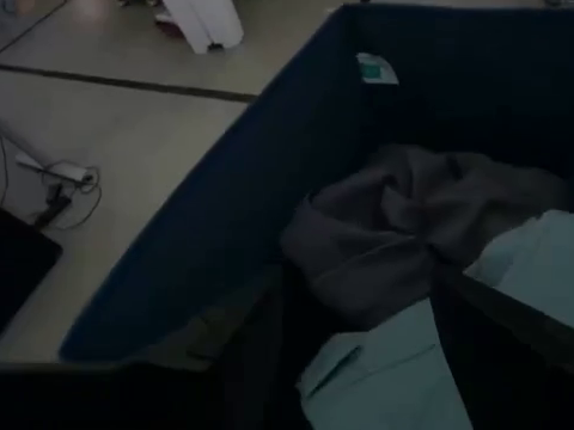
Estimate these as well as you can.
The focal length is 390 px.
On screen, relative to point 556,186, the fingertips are lower.
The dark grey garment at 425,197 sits 218 mm from the gripper's fingertips.
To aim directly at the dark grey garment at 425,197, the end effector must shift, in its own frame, down.
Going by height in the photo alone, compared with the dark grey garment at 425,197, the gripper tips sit lower.
